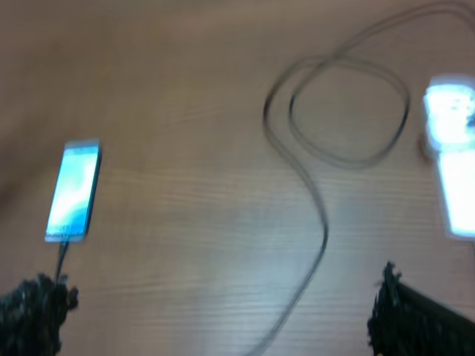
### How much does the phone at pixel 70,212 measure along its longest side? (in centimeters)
18.3 cm

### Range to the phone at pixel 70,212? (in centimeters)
53.2 cm

